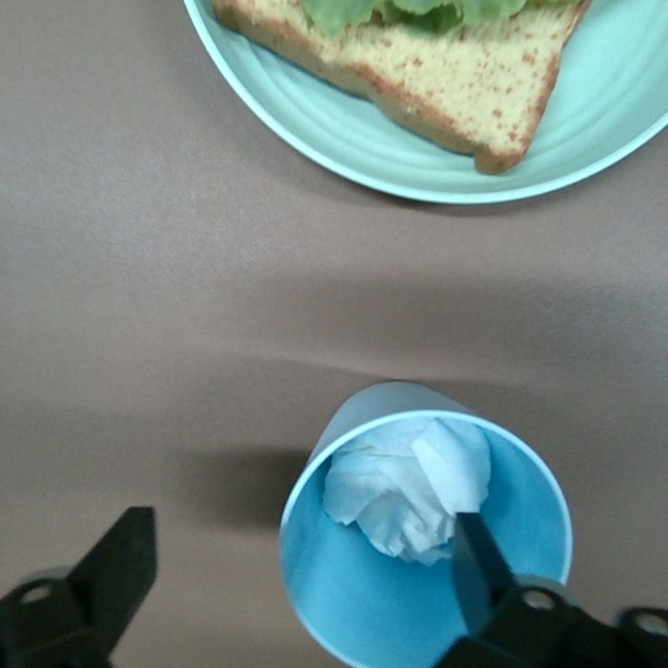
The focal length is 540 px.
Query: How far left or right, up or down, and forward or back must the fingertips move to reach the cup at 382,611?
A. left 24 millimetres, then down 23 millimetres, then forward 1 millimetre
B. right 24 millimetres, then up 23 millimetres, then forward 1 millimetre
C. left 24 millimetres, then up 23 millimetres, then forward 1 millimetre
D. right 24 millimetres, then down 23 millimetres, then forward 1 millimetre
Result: D
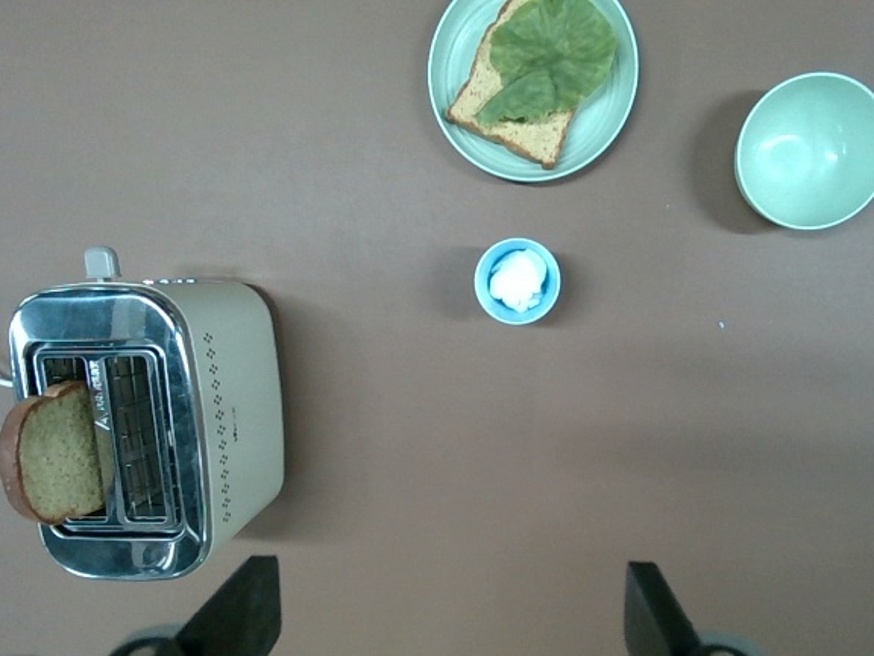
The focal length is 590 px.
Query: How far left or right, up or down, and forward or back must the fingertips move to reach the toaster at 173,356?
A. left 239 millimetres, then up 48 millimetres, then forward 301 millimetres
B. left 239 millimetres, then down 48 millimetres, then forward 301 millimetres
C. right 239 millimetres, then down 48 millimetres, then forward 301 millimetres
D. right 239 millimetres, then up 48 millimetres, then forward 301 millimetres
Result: A
